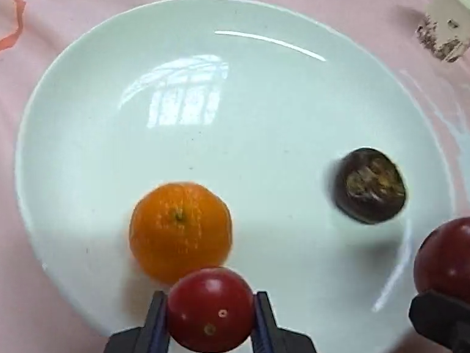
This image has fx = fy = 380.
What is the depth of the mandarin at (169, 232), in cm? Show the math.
Real size ≈ 4.5 cm
Endpoints: (130, 248), (228, 211)
Size in pixels = √((228 - 130)² + (248 - 211)²) = 105 px
Distance from the camera = focal length · real size / size in pixels = 380 · 4.5 / 105 = 16.3 cm
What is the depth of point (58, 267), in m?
0.15
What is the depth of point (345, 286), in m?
0.19
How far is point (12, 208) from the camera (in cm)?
18.4
